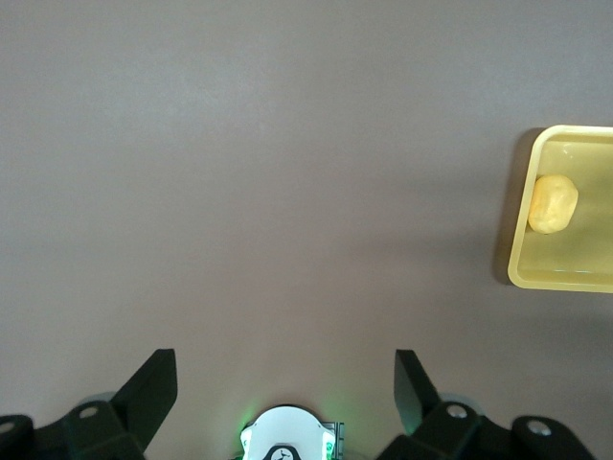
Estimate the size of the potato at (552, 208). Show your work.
Real size ≈ 9.3 cm
Edges: (547, 233), (559, 174)
Size in pixels = √((559 - 547)² + (233 - 174)²) = 60 px
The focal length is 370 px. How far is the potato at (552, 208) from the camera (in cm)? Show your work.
Distance = focal length · real size / size in pixels = 370 · 9.3 / 60 = 57.4 cm
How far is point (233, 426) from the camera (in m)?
0.755
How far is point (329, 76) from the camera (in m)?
0.566
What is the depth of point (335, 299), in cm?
66.5
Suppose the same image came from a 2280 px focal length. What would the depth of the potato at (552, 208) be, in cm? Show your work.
Distance = focal length · real size / size in pixels = 2280 · 9.3 / 60 = 353.4 cm
